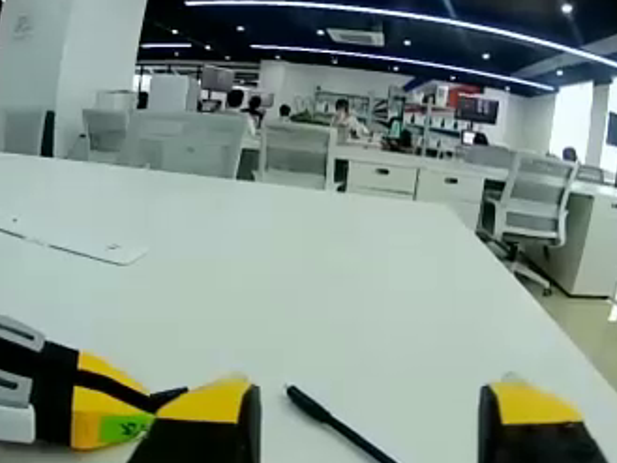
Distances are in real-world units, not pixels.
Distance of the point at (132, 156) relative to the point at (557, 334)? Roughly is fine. 1204 mm
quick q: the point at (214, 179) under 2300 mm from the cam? yep
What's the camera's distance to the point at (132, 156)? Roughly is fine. 1153 mm
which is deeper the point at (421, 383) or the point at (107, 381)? the point at (421, 383)
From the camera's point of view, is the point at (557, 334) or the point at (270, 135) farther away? the point at (270, 135)
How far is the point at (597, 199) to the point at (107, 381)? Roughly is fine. 2678 mm
